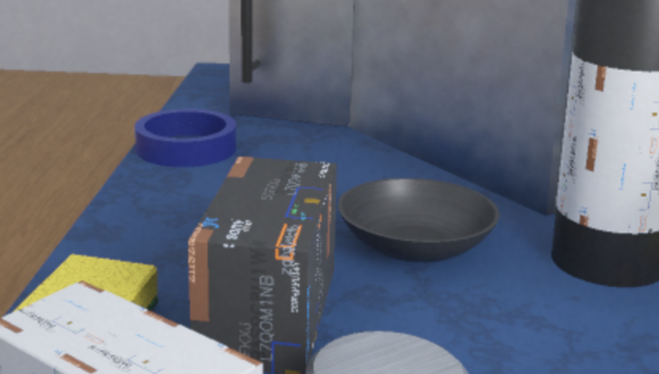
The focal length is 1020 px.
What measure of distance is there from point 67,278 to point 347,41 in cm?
42.4

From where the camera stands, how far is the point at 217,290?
0.58 meters

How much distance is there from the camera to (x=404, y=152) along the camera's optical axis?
0.94 metres

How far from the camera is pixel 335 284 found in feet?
2.29

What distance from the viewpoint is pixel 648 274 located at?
0.71 m

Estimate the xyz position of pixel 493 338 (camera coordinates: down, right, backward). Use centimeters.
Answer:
(9.2, 9.9, -64.2)

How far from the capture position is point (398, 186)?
31.30 inches

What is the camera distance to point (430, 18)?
0.87 m

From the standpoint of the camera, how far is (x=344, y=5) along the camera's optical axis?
0.95m

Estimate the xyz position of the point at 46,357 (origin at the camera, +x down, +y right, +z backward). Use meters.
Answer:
(0.077, -0.127, -0.453)

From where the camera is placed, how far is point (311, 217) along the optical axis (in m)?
0.60

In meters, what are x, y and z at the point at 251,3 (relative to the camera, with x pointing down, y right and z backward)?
(-0.171, -0.073, -0.939)

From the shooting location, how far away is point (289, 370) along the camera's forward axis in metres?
0.59
